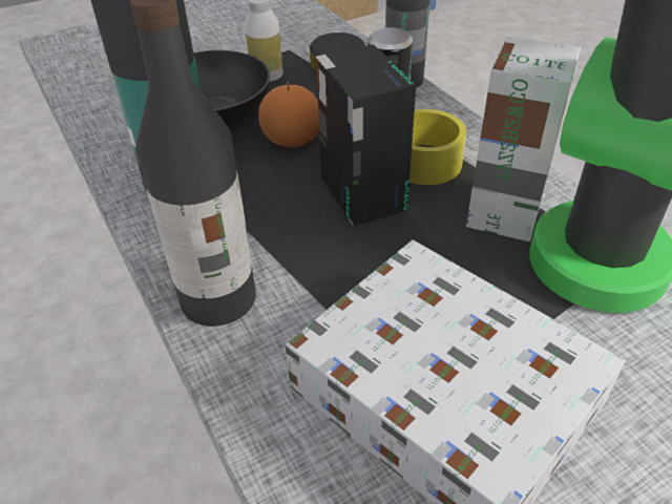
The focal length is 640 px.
| the box located at (365, 131) observed depth | 0.633 metres |
| the box located at (365, 131) ↔ the bottle located at (191, 177) distance | 0.207 metres |
| the point at (313, 59) depth estimate | 0.955 metres |
| camera range to the bottle located at (191, 177) | 0.494 metres |
| viewer distance to the point at (254, 5) | 0.885 metres |
| the point at (667, 385) depth value | 0.555 metres |
| the point at (441, 167) rearward offset from the point at (516, 327) | 0.224 metres |
| the point at (499, 141) distance to camera | 0.622 metres |
